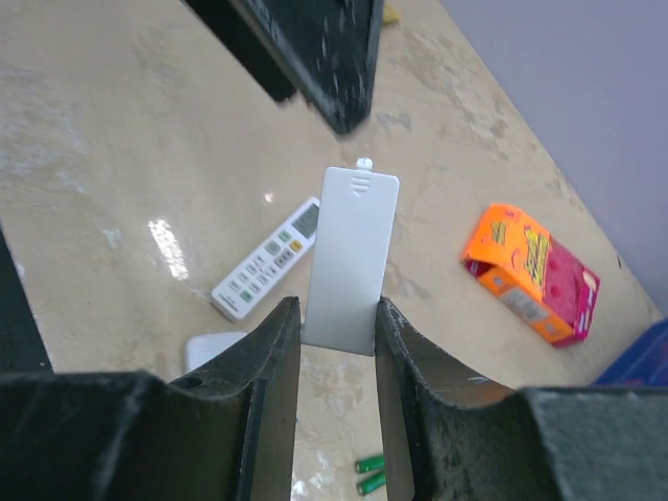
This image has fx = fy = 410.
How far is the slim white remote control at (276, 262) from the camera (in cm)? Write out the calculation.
Physical size ≈ 3.4 cm
Edges: (260, 245), (286, 272)
Size in the image = √((286 - 260)² + (272 - 245)²) = 37 px
Distance = focal length · physical size / size in the image = 410 · 3.4 / 37 = 37.7 cm
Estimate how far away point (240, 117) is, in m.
0.451
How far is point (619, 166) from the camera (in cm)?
58.7
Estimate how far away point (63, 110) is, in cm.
37.7
